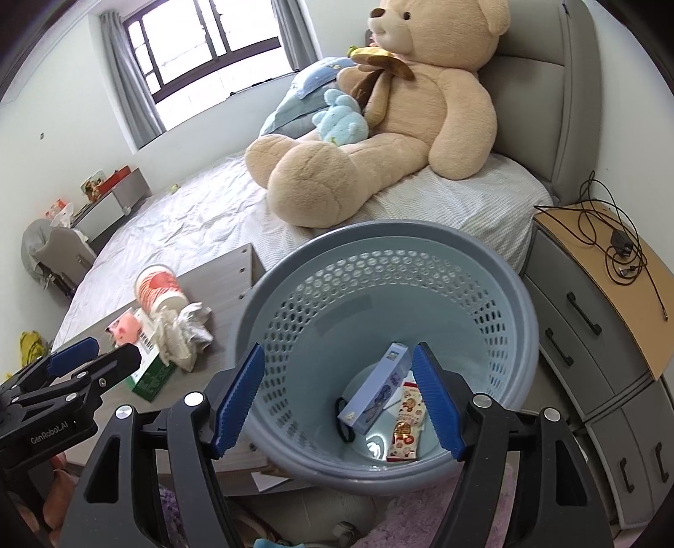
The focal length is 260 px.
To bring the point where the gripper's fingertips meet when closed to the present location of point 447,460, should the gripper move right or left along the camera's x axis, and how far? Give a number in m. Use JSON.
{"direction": "right", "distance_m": 0.058}

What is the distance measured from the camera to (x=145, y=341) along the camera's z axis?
244mm

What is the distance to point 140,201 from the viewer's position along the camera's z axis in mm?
1374

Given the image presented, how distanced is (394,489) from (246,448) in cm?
12.7

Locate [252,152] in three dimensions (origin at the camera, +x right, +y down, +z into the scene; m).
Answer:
(-0.246, -0.386, 0.636)

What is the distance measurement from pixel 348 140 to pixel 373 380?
1.929ft

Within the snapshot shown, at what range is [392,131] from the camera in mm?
665

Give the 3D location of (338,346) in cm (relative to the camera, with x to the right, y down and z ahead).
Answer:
(-0.1, 8.7, 37.8)

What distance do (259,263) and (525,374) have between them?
363 millimetres

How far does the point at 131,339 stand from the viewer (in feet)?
0.790

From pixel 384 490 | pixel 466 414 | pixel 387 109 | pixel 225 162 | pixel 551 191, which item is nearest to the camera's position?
pixel 466 414

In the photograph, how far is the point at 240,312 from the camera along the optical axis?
0.239 m

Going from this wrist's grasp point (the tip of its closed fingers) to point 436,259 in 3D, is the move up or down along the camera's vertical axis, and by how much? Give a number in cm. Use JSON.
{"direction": "up", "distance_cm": 6.9}

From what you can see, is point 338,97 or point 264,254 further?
point 338,97

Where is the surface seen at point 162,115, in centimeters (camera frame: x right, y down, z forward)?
(-139.7, -136.6, 134.5)

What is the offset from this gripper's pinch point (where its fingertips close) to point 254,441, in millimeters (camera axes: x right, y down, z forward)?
(-59, 68, 19)

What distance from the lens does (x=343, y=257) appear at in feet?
1.011

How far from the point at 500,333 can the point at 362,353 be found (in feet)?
0.820

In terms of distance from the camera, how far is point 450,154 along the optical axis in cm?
54.8

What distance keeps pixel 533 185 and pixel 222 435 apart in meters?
0.765

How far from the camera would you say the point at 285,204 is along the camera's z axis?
0.439m

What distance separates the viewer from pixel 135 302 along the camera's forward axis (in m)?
0.370

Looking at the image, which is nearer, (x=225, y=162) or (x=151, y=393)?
(x=151, y=393)

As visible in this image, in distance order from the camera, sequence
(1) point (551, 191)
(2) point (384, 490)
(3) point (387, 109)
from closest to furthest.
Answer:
(2) point (384, 490), (1) point (551, 191), (3) point (387, 109)

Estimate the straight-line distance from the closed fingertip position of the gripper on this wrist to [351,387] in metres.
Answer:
0.325

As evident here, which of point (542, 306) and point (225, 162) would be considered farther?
point (225, 162)

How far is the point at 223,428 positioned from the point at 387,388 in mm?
345
